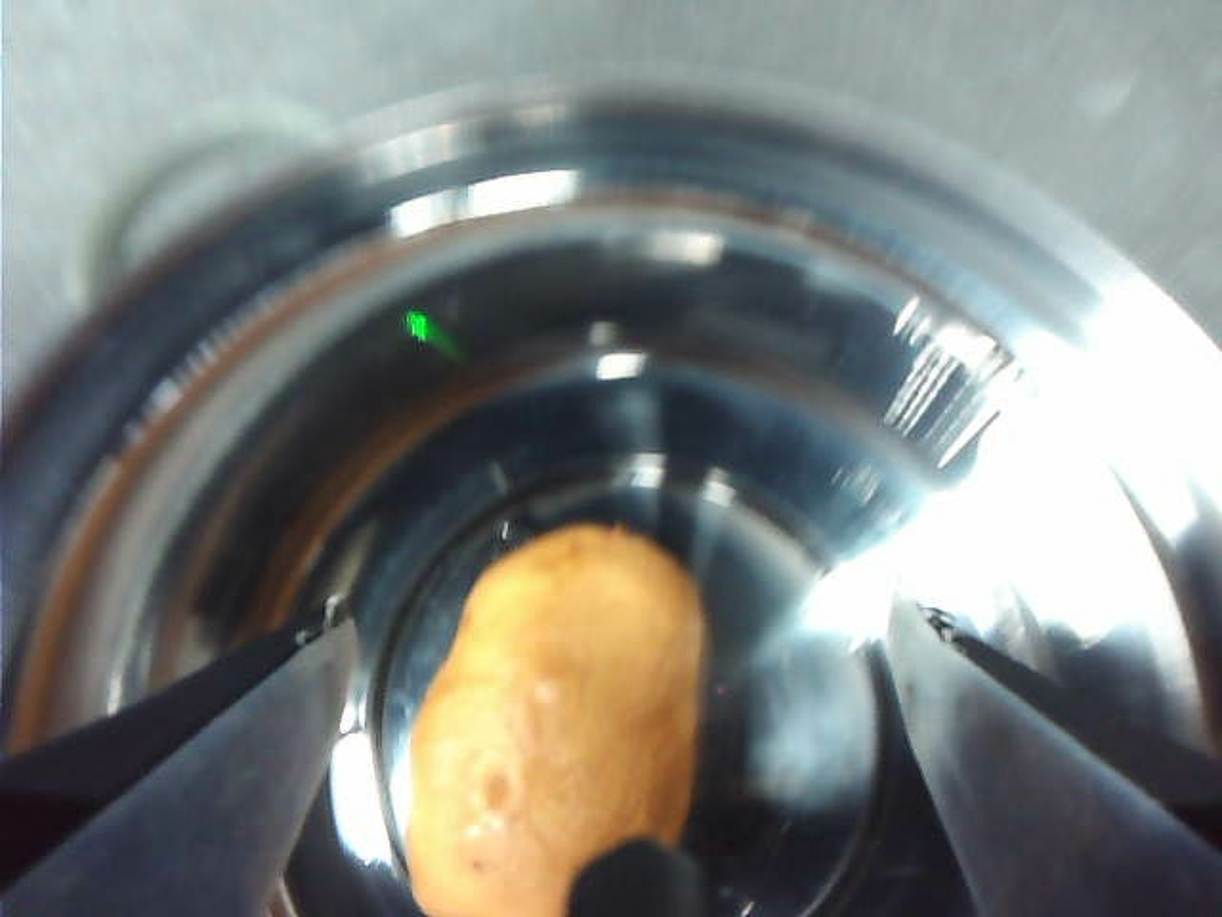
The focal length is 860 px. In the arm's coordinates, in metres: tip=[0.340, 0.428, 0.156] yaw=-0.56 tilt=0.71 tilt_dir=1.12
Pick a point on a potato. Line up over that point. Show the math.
Potato: pixel (558, 717)
Spot straight below the gripper: (639, 646)
Offset right in the image ≈ -0.015 m
Offset up in the image ≈ -0.013 m
Image right, in the arm's axes = (cos(yaw), sin(yaw)) = (cos(-0.56), sin(-0.56)) = (0.847, -0.531)
Image up, in the arm's axes = (-sin(yaw), cos(yaw)) = (0.531, 0.847)
Move = offset right × image right + offset up × image up = -0.015 × (0.847, -0.531) + (-0.013) × (0.531, 0.847) = (-0.020, -0.003) m
New position = tip + move = (0.340, 0.428) + (-0.020, -0.003) = (0.320, 0.425) m
Length of the move = √((-0.020)² + (-0.003)²) = 0.02022 m
Already lined up (within 0.02 m)? 0.02022 ≥ 0.02, so no
